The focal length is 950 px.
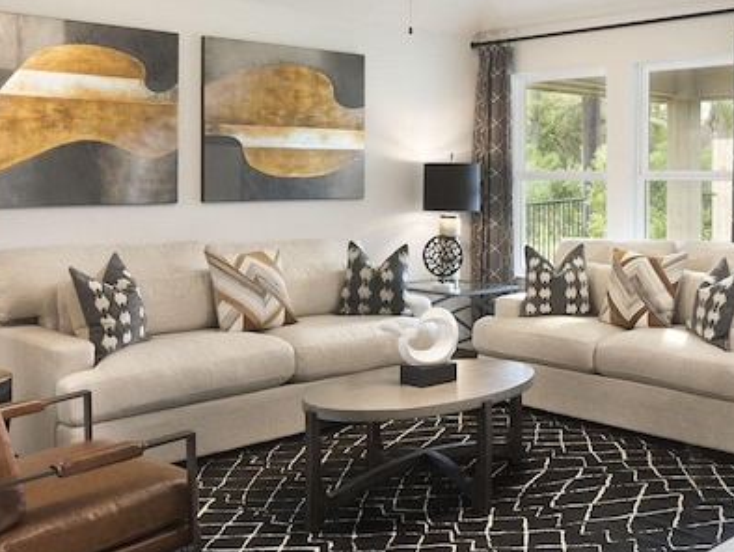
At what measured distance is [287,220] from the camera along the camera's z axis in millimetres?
6134

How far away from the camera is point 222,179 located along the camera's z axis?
226 inches

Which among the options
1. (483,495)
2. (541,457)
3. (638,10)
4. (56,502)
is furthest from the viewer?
(638,10)

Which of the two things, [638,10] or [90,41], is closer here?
[90,41]

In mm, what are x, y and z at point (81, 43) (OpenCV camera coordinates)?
(-1504, -1225, 5064)

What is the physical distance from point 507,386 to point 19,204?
266cm

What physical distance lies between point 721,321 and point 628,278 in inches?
27.0

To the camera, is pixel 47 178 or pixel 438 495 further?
pixel 47 178

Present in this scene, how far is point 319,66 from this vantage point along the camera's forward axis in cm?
611

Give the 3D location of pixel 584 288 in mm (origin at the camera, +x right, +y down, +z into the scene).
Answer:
(1294, 72, 5587)

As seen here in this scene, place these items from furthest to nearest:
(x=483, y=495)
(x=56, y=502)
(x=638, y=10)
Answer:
(x=638, y=10) > (x=483, y=495) > (x=56, y=502)

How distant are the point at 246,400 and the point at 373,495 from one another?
3.18 ft

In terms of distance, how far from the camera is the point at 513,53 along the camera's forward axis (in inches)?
271

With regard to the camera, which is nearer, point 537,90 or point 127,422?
point 127,422

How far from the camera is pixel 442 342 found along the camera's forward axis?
4123 mm

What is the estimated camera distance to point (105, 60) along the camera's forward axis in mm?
5158

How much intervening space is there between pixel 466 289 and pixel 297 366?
5.58 ft

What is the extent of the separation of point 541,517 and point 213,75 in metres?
3.23

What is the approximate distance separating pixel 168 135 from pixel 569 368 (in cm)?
261

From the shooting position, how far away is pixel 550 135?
22.6ft

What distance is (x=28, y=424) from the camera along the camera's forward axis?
4468 mm

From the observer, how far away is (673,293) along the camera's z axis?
17.1ft

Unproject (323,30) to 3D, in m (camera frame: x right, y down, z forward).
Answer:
(-0.28, -1.60, 6.16)
